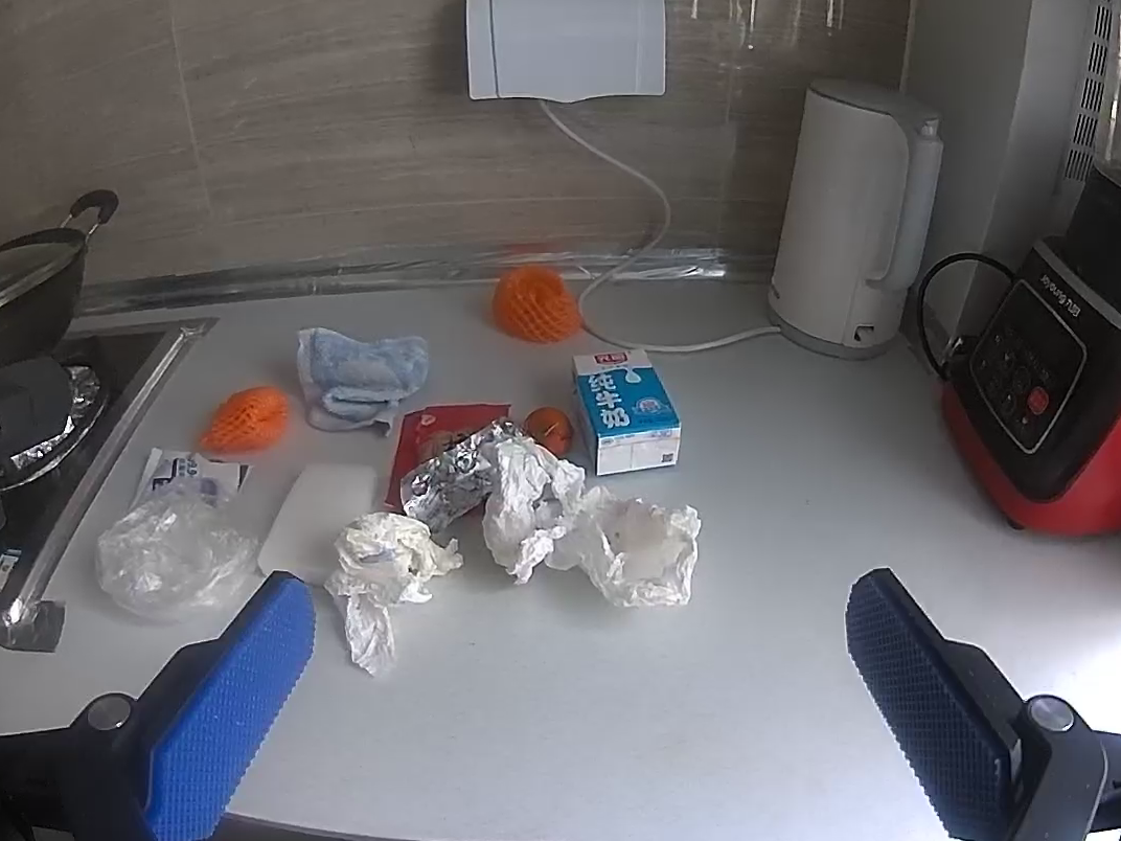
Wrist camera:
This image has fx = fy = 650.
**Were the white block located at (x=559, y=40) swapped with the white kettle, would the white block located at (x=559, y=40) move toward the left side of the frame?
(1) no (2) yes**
1

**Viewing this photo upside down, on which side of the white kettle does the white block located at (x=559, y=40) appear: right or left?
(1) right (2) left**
1

